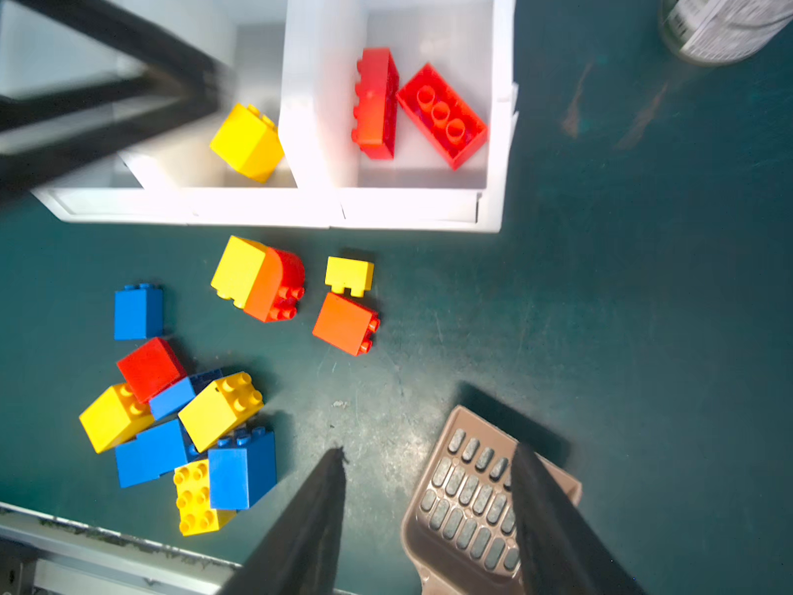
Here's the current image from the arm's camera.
A graduated filter darkens the photo progressively toward its top edge. Which of the brown slotted plastic scoop seen at (469, 495) or the small yellow brick seen at (350, 275) gets darkened more?
the small yellow brick

Would a small move of the gripper to the camera's left take it farther from the square red plastic brick seen at (345, 324)?
no

With a horizontal ruler's zero at the left edge of the photo, which has the larger reading, the brown slotted plastic scoop seen at (469, 495) or the square red plastic brick seen at (345, 324)?
the brown slotted plastic scoop

To shift the view from the small yellow brick seen at (350, 275) toward the brown slotted plastic scoop seen at (469, 495), should the camera pan left or right?
right

